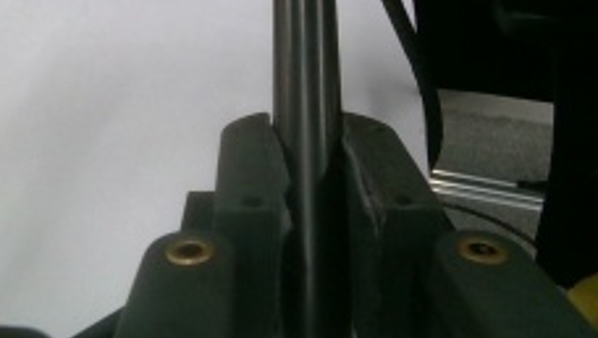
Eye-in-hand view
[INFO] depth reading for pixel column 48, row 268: 0.230 meters
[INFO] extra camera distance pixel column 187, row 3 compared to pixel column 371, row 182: 0.353 meters
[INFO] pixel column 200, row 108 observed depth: 0.333 meters
